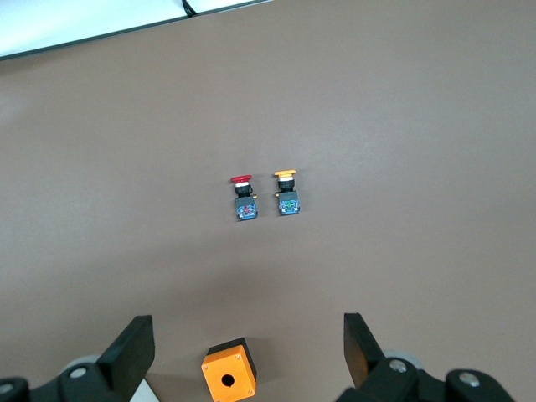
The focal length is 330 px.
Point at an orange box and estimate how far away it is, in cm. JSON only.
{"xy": [228, 368], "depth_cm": 54.7}
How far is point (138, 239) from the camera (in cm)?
60.6
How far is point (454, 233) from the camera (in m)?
0.584
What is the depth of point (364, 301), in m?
0.595
